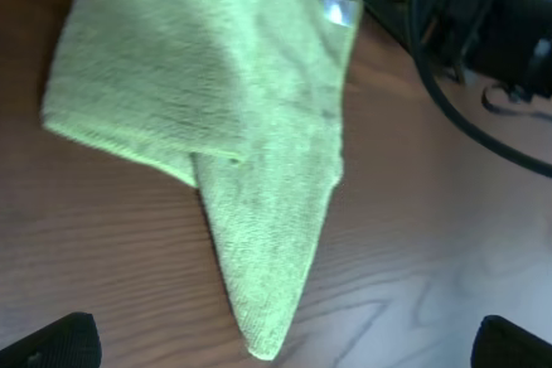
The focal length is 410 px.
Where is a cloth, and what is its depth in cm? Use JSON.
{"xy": [195, 86], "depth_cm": 20.3}
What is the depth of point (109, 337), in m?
0.20
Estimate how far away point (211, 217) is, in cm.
21.7
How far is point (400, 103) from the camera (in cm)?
38.4
